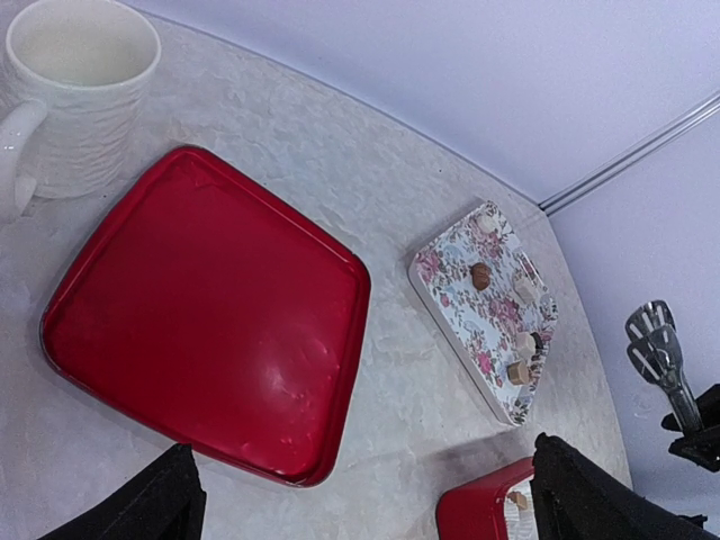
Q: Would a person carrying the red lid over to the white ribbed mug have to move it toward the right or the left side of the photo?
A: left
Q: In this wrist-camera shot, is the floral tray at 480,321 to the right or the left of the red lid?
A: right
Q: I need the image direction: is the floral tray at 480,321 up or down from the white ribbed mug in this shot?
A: down
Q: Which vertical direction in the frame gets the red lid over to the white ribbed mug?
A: up
